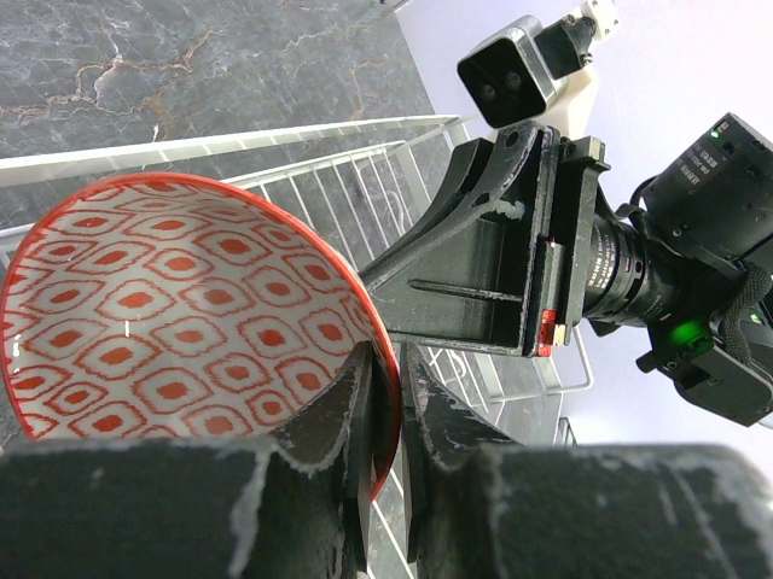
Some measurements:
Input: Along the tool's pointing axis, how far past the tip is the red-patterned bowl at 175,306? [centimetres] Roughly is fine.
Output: About 2 cm.
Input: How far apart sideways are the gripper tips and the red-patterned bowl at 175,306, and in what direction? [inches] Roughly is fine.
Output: 3 in left.
